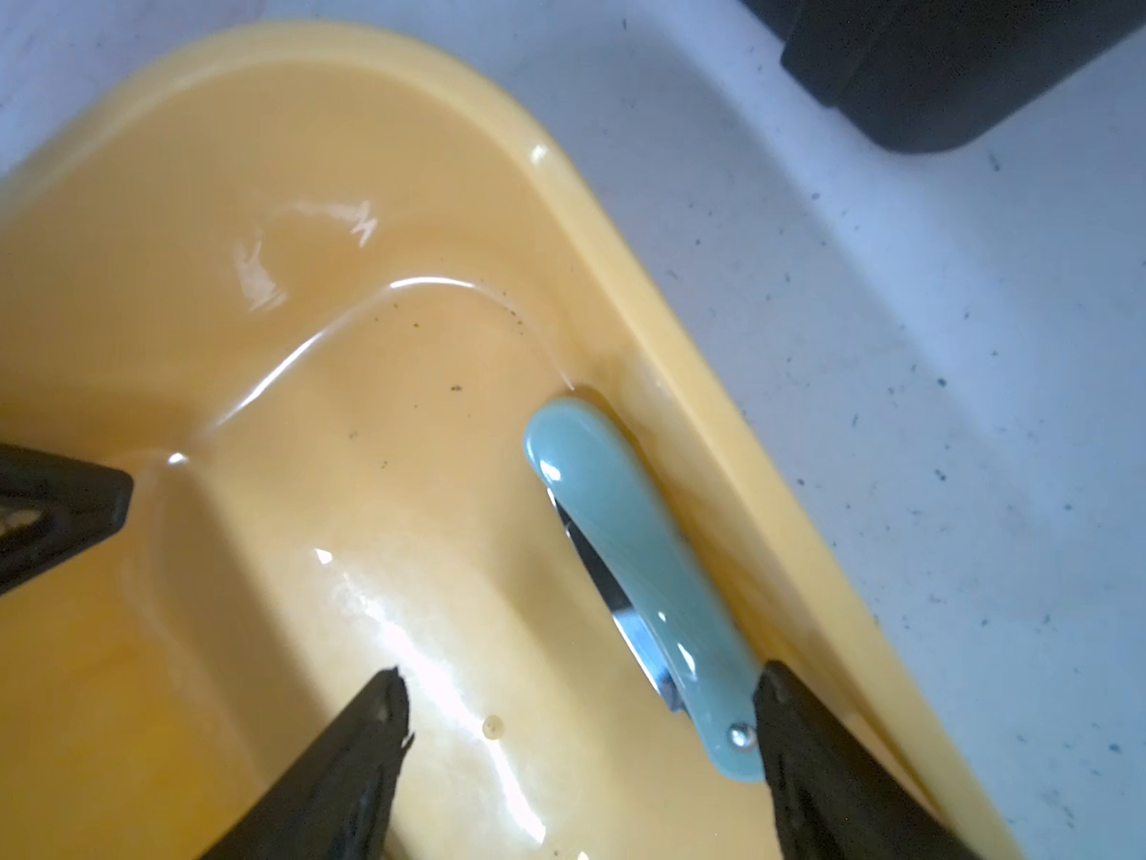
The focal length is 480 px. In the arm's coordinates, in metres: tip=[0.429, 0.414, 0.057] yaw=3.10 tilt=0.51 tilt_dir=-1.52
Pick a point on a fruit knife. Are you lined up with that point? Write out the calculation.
Fruit knife: pixel (629, 567)
Spot straight below the gripper: (583, 637)
Gap right in the image ≈ 0.012 m
Gap up in the image ≈ 0.021 m
Image right, in the arm's axes = (cos(yaw), sin(yaw)) = (cos(3.10), sin(3.10)) = (-0.999, 0.042)
Image up, in the arm's axes = (-sin(yaw), cos(yaw)) = (-0.042, -0.999)
Move = gap right * image right + gap up * image up = 0.012 * (-0.999, 0.042) + 0.021 * (-0.042, -0.999) = (-0.013, -0.020) m
Goal = tip + move = (0.429, 0.414) + (-0.013, -0.020) = (0.416, 0.394) m
Distance to move = sqrt((-0.013)^2 + (-0.020)^2) = 0.024 m
Lined up (within 0.02 m)? 0.024 >= 0.02, so no
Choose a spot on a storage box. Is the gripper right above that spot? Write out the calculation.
Storage box: pixel (116, 187)
Spot straight below the gripper: (583, 637)
Gap right in the image ≈ -0.071 m
Gap up in the image ≈ 0.083 m
Image right, in the arm's axes = (cos(yaw), sin(yaw)) = (cos(3.10), sin(3.10)) = (-0.999, 0.042)
Image up, in the arm's axes = (-sin(yaw), cos(yaw)) = (-0.042, -0.999)
Move = gap right * image right + gap up * image up = -0.071 * (-0.999, 0.042) + 0.083 * (-0.042, -0.999) = (0.067, -0.086) m
Goal = tip + move = (0.429, 0.414) + (0.067, -0.086) = (0.496, 0.328) m
Distance to move = sqrt(0.067^2 + (-0.086)^2) = 0.109 m
Lined up (within 0.02 m)? 0.109 >= 0.02, so no
